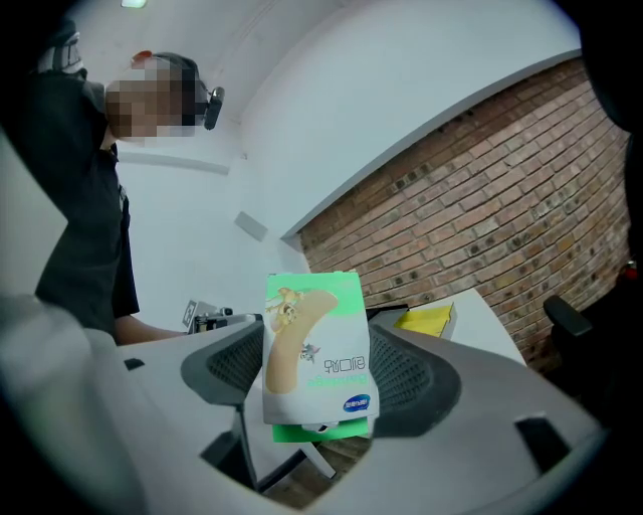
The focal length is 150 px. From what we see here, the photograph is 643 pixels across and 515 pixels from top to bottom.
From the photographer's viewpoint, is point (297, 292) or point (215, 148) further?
point (215, 148)

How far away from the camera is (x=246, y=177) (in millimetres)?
1051

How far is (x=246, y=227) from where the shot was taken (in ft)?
3.209

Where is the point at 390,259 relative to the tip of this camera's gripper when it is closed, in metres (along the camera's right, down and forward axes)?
(0.354, -0.024, 0.597)

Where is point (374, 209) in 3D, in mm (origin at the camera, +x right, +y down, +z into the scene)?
(279, -223, 734)

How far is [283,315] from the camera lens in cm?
9.7

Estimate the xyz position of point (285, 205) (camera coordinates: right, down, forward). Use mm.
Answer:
(-216, -301, 922)

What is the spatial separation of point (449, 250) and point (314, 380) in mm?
723

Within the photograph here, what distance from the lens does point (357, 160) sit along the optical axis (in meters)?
0.612

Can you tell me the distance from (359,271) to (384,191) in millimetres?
438

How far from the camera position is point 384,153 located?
1.794 ft

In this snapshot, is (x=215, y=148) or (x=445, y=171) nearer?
(x=445, y=171)

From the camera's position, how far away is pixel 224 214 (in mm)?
940

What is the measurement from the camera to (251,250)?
98.1cm

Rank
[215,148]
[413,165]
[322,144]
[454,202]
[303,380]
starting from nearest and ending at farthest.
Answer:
[303,380]
[454,202]
[413,165]
[322,144]
[215,148]

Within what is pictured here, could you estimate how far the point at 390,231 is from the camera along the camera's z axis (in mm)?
693

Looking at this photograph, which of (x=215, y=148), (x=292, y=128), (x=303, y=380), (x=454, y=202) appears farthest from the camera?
(x=215, y=148)

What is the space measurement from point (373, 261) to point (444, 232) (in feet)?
1.192

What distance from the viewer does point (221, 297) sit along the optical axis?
0.728 meters

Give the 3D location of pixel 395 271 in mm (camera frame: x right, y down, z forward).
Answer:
(369, 88, 690)

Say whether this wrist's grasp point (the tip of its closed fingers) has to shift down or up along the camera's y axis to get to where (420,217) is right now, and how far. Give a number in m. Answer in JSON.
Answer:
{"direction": "up", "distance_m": 0.212}

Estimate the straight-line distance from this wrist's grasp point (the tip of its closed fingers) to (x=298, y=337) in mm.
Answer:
18

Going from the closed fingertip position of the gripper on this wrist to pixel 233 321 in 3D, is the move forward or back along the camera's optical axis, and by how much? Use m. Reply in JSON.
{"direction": "forward", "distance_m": 0.106}

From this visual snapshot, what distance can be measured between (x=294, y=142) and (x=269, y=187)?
0.358 metres

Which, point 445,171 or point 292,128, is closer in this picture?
point 445,171

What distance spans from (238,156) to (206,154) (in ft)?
1.025

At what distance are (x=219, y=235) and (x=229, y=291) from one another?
36.2 cm
